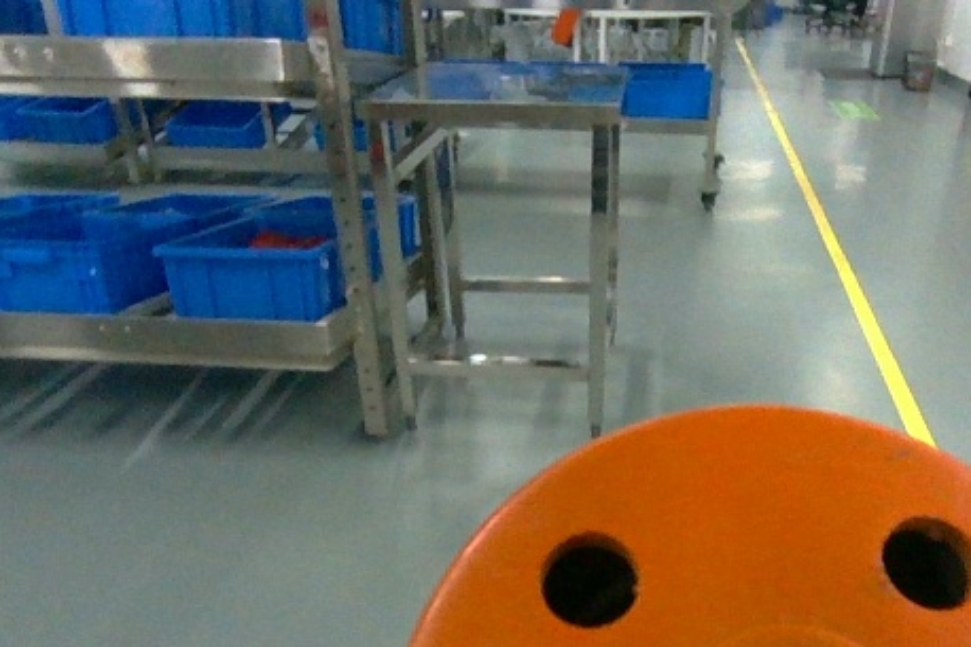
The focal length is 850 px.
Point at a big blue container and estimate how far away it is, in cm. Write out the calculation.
Location: (221, 278)
Edges: (170, 290), (340, 253)
Span in pixels = √((340 - 170)² + (290 - 253)²) = 174 px
Real span ≈ 36.6 cm
Distance from the camera = focal length · real span / span in pixels = 850 · 36.6 / 174 = 178.8 cm
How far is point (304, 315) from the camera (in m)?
1.825
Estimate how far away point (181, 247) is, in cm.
184.5
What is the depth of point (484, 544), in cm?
8.4
